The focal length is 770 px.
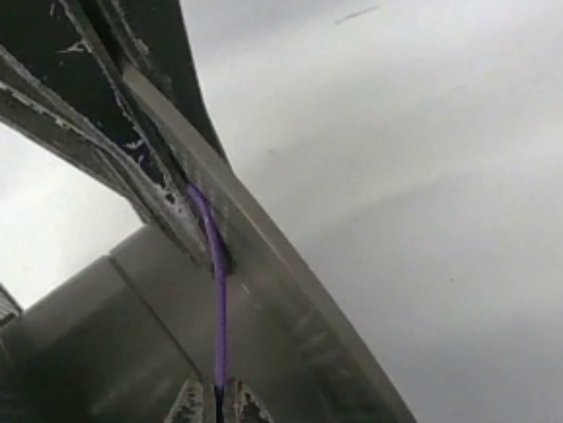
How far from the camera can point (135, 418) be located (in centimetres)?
18.3

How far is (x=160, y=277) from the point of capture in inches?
7.58

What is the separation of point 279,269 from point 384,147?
0.256 meters

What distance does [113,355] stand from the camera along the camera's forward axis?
187mm

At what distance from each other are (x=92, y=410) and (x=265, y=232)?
0.071 metres

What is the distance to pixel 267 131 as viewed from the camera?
419 millimetres

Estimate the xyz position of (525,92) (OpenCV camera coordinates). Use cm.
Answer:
(12.1, -5.9, 40.4)

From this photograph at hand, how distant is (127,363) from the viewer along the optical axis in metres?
0.186

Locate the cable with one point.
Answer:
(221, 316)

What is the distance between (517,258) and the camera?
351 millimetres

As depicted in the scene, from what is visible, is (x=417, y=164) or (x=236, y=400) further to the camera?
(x=417, y=164)

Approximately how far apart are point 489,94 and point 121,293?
27.1cm

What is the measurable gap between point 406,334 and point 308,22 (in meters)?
0.206

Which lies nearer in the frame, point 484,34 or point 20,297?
point 20,297

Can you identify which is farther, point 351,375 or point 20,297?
point 20,297

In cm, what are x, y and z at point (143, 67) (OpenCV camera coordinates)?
(-3.0, -3.1, 16.6)

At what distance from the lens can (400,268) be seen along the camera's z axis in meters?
0.358

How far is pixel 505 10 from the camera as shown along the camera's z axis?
43.9cm
